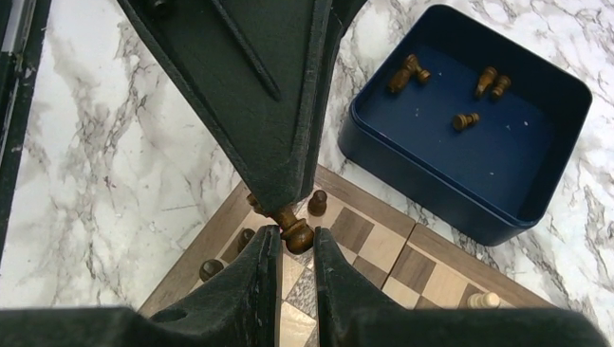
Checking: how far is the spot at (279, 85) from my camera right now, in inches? roughly 5.2 inches
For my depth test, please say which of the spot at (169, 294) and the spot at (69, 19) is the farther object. the spot at (69, 19)
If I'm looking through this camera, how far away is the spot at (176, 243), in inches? roughly 13.5 inches
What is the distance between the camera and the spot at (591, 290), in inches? roughly 14.3 inches
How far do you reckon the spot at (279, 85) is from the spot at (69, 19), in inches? roughly 16.2 inches
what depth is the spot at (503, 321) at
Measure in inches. roughly 1.3 inches
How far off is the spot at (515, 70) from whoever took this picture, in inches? roughly 16.9 inches
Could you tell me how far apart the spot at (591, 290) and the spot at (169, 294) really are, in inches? roughly 14.4 inches
